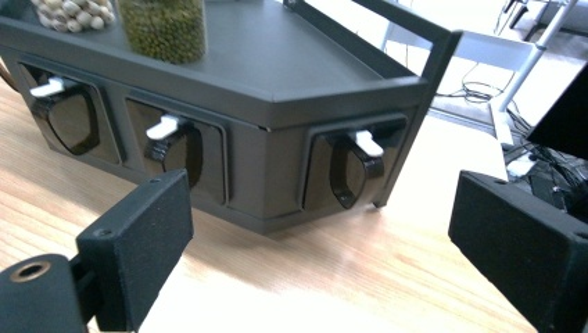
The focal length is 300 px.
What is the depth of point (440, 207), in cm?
33.3
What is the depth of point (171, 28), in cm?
22.2
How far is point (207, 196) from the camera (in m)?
0.249
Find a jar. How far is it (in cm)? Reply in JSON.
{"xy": [164, 24], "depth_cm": 21.9}
